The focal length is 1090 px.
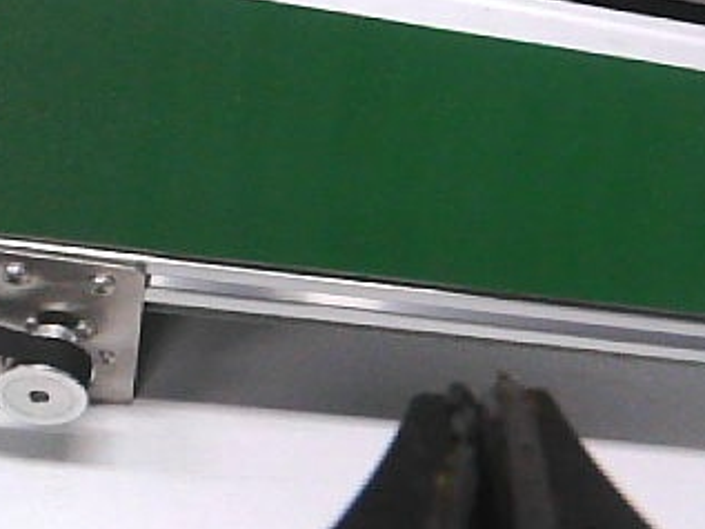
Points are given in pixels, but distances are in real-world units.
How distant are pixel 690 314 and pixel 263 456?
153 millimetres

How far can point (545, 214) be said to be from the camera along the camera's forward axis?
1.254ft

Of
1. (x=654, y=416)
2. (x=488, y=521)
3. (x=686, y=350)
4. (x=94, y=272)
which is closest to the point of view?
(x=488, y=521)

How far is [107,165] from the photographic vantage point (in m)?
0.366

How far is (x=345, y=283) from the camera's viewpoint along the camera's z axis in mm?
348

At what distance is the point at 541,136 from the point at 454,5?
0.686 feet

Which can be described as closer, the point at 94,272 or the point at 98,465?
the point at 94,272

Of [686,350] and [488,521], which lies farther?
[686,350]

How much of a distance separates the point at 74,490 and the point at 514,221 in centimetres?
16.8

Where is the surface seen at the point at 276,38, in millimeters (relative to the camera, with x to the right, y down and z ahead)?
(-30, -89, 431)

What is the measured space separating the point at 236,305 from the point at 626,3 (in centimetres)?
38.0

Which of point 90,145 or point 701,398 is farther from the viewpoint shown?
point 701,398

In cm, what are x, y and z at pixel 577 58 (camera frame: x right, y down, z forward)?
(9.5, -8.8, 45.4)

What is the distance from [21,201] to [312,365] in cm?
12.1

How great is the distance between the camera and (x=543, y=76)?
0.442 meters

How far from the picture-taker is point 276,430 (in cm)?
39.0

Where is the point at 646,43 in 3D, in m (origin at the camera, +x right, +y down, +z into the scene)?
(0.167, -0.126, 0.604)

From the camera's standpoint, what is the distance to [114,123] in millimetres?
382

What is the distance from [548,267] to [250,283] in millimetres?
99

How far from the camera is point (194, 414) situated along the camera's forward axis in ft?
1.277

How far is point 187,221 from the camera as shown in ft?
1.161

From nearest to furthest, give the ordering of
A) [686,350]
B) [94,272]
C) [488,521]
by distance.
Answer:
[488,521]
[94,272]
[686,350]

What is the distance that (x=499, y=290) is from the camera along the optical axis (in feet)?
1.161
